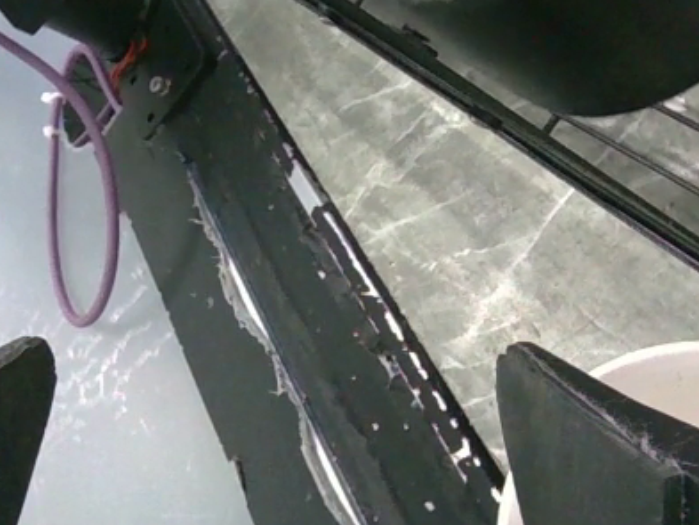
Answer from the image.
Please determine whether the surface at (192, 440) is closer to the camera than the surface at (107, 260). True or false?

true

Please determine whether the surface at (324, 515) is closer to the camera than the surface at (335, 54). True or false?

true

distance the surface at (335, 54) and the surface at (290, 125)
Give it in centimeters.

4.3

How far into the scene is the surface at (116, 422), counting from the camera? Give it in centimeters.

44.7

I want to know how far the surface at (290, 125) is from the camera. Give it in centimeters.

40.7

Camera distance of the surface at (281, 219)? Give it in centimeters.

39.4

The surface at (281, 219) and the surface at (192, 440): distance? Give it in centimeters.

12.5

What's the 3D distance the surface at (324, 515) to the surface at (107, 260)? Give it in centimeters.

22.1

